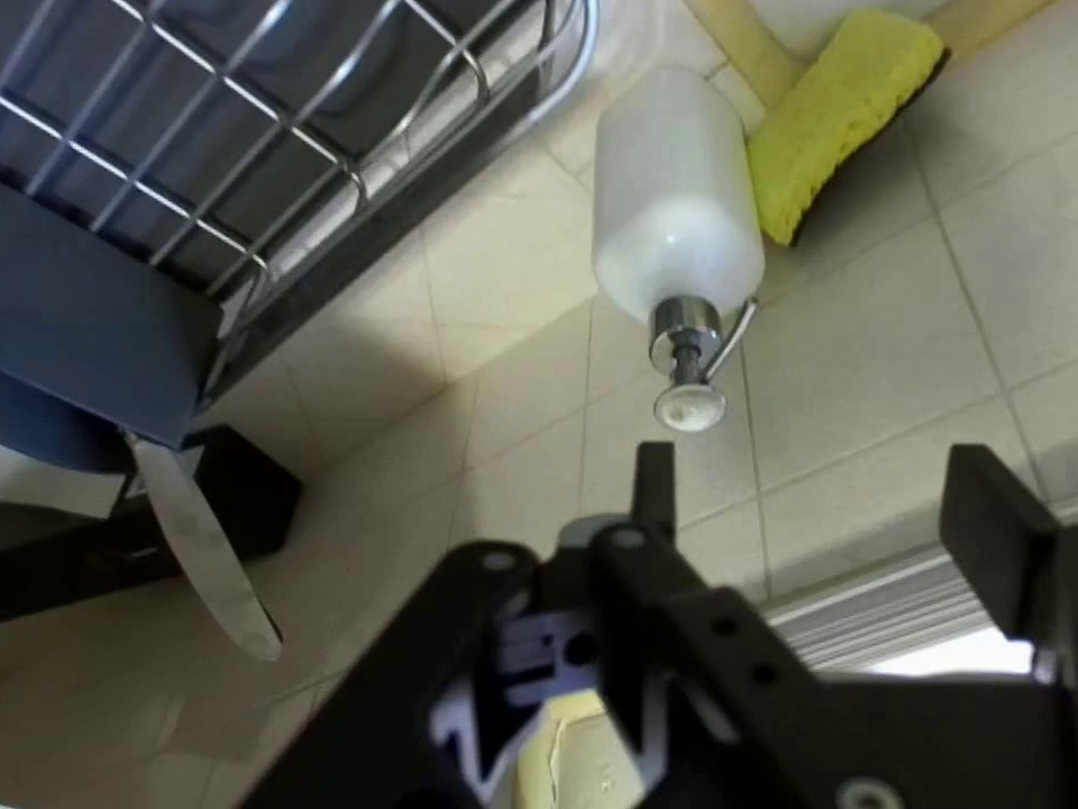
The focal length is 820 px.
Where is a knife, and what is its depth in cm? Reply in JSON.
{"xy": [203, 551], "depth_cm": 39.1}
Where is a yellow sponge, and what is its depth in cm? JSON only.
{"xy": [837, 117], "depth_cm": 38.3}
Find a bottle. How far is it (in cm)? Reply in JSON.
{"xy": [677, 192], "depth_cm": 33.7}
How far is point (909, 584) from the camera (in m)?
0.293
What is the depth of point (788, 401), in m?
0.377
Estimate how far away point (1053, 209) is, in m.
0.334
